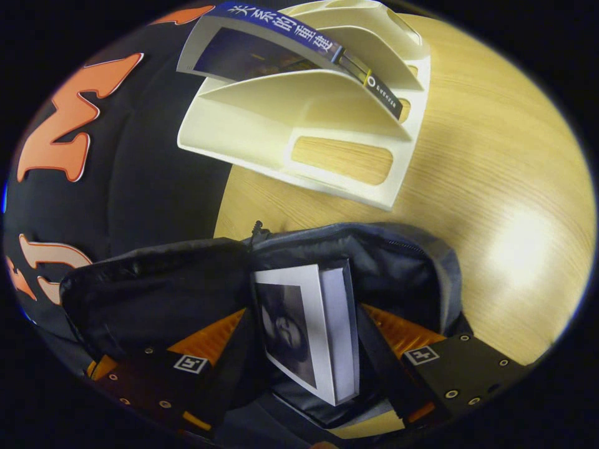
The distance between the lens and the spot at pixel (162,154) is 36.4 cm.
The depth of the spot at pixel (303,150) is 29.3 cm.
The spot at pixel (199,115) has a depth from the camera of 22.3 cm.
From the lens, the spot at pixel (449,131) is about 13.9 cm away.
